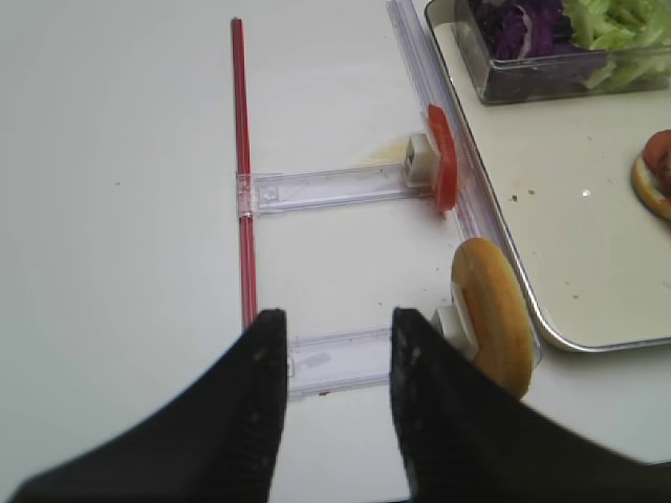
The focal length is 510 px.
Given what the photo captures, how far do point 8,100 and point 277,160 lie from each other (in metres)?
0.248

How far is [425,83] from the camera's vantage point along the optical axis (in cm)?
45.9

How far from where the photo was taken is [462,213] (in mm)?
377

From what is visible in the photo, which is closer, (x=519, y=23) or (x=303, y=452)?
(x=303, y=452)

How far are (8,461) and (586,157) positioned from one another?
1.444ft

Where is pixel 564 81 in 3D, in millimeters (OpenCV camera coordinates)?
(183, -118, 416)

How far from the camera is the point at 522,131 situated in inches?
16.40

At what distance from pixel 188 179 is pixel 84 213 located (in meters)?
0.079

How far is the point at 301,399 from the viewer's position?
1.010ft

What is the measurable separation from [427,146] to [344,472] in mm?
215

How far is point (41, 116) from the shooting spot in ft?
1.441

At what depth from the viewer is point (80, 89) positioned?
45.6 cm

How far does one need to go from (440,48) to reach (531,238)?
0.207 meters

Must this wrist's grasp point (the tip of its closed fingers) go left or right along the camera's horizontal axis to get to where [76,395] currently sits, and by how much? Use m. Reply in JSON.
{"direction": "left", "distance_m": 0.159}

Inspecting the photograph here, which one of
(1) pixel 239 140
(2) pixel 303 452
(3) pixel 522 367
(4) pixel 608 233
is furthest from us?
(1) pixel 239 140

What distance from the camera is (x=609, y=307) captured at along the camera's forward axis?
334 millimetres

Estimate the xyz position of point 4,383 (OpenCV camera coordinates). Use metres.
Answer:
(-0.206, 0.096, 0.321)

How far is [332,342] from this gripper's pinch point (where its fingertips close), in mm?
211

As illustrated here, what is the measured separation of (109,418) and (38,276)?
11.9 centimetres

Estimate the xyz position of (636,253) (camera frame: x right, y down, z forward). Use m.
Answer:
(0.207, 0.017, 0.357)

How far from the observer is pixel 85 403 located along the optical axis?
1.024 ft

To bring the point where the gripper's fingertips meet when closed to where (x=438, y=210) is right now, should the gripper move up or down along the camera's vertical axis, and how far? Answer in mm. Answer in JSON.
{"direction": "up", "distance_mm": 41}

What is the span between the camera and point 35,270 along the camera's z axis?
36.1 cm

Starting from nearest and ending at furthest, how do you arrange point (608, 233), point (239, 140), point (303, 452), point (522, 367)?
point (522, 367), point (303, 452), point (608, 233), point (239, 140)

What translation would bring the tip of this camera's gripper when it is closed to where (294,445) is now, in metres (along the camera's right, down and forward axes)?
(-0.025, 0.096, 0.173)

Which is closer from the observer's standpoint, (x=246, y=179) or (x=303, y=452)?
(x=303, y=452)

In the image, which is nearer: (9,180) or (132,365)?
(132,365)
